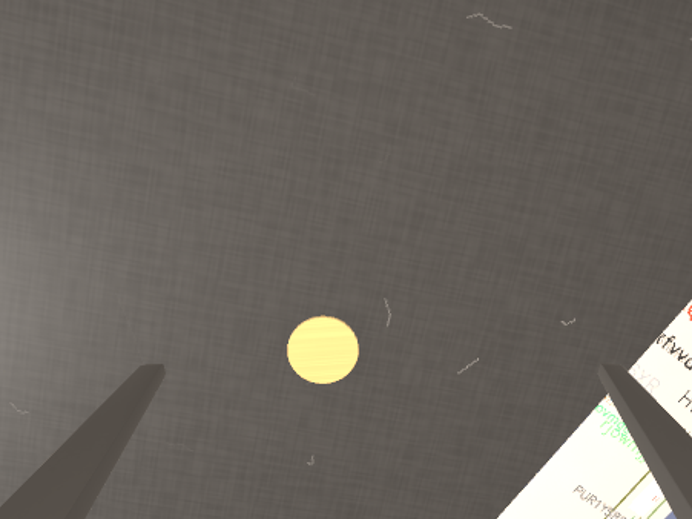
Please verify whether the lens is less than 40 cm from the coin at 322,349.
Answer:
Yep
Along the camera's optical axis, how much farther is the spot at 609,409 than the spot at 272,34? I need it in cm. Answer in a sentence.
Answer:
The range offset of the spot at 609,409 beyond the spot at 272,34 is 2.7 cm.
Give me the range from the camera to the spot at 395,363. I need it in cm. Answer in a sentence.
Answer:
From the viewpoint of this photo, the spot at 395,363 is 18.2 cm away.
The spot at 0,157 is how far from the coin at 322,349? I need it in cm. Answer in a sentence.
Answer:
Measured in 3D, the distance from the coin at 322,349 to the spot at 0,157 is 12.0 cm.
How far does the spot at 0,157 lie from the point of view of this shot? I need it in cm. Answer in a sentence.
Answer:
From where the picture was taken, the spot at 0,157 is about 16.8 cm away.
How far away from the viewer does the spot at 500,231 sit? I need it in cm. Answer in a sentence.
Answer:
The z-distance from the camera to the spot at 500,231 is 17.1 cm.
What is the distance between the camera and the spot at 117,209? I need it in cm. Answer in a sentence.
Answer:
The estimated depth of the spot at 117,209 from the camera is 17.1 cm.
